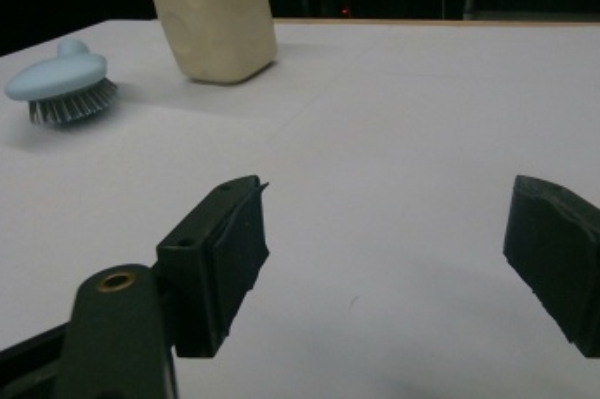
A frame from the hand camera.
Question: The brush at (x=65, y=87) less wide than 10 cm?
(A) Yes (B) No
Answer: A

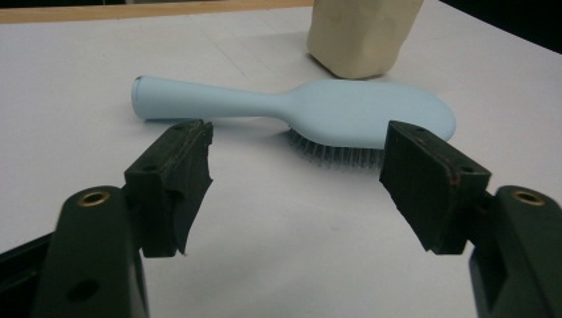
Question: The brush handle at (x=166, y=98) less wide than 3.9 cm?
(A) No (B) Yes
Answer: B

